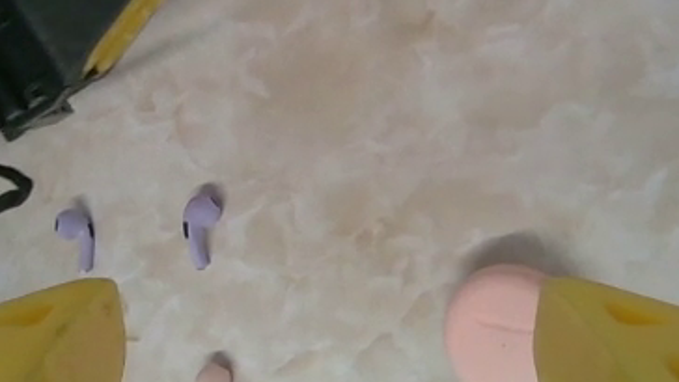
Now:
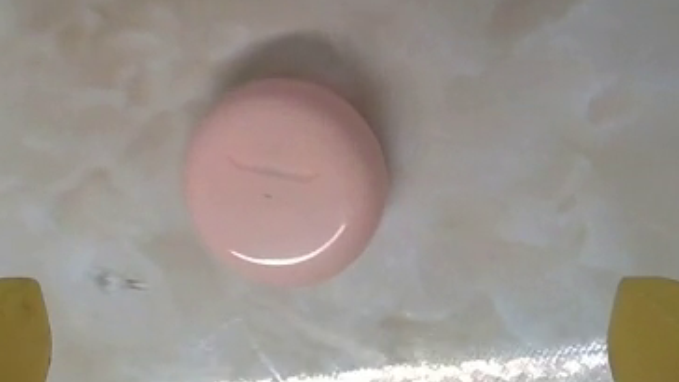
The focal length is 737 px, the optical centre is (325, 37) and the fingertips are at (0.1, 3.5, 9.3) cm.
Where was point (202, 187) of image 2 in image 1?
[458, 342]
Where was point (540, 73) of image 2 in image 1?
out of view
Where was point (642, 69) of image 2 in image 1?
out of view
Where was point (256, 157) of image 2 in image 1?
[495, 317]
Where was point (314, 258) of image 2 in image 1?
out of view
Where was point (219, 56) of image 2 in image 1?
[463, 251]
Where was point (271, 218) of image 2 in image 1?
[507, 363]
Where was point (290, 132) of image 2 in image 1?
[516, 300]
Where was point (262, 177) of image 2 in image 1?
[499, 332]
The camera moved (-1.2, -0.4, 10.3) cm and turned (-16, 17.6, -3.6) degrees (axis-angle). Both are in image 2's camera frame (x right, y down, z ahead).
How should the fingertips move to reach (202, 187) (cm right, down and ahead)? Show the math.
Match in image 1: (458, 342)
Lens distortion: small
Without the rotation = (458, 342) rotated by (16, -17.6, 3.6) degrees = (215, 119)
Shift in y = 119 − 187 = -68 px
Pixels from centre = 119 − 37 = 82 px
Depth = (focal length × move down − pixels from centre × move ahead) / shift = (737 × (-0.4) − 82 × 10.3) / (-68) = (-294.8 − 844.6) / (-68) = -1139.4 / (-68) = 16.8 cm
Right of the camera = (x − centre x) × depth / focal length = (202 − 325) × 16.8 / 737 = -2.8 cm
Down from the camera = (y − centre y) × depth / focal length = (187 − 37) × 16.8 / 737 = 3.4 cm
Offset = (right, down, depth) − fingertips = (-2.8, 3.4, 16.8) − (0.1, 3.5, 9.3) = (-2.9, -0.1, 7.5) cm
Is that point where the fingertips would close? no
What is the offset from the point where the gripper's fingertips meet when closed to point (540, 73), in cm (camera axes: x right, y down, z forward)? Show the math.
Match in image 1: out of view, so can't triangulate
Depth ≈ 17.0 cm
Right of the camera = (x − centre x) × depth / focal length = (540 − 325) × 17.0 / 737 = 5.0 cm
Down from the camera = (y − centre y) × depth / focal length = (73 − 37) × 17.0 / 737 = 0.8 cm
Offset = (right, down, depth) − fingertips = (5.0, 0.8, 17.0) − (0.1, 3.5, 9.3) = (4.9, -2.7, 7.7) cm
Is that point where the fingertips would close? no
